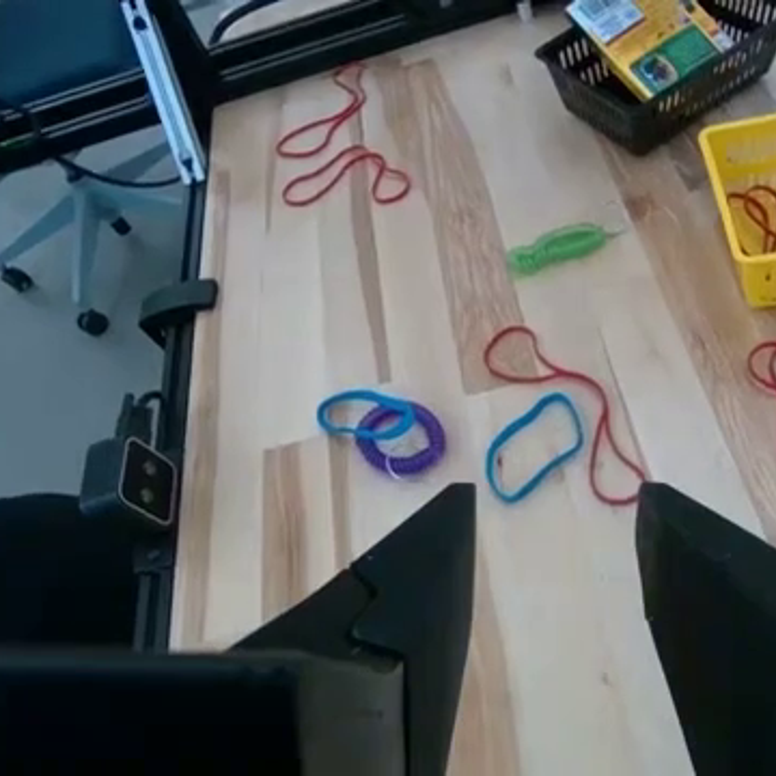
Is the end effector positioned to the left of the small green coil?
Yep
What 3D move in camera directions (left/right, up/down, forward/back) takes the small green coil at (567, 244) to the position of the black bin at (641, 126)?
Right: 0.05 m, up: 0.08 m, forward: 0.01 m
